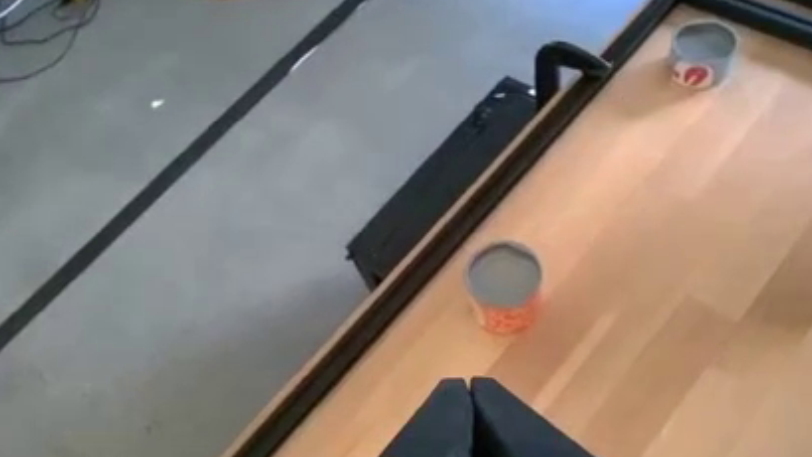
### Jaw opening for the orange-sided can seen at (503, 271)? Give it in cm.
6.0 centimetres

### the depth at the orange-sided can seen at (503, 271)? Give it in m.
0.549 metres

